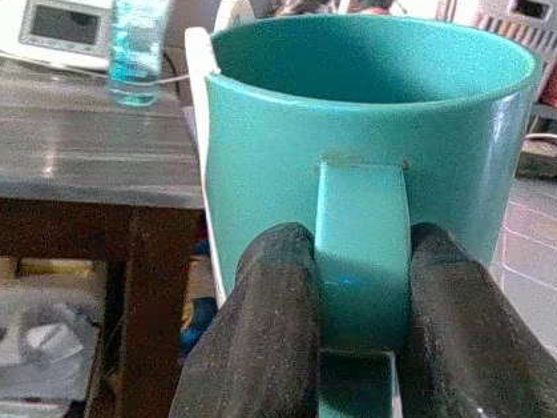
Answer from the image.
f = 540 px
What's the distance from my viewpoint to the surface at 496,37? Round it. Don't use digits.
Fourteen centimetres.
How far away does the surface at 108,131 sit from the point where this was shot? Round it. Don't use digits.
Sixty-three centimetres.
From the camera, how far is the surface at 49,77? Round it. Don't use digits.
Seventy-eight centimetres.
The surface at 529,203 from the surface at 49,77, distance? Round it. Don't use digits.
Sixty-nine centimetres.
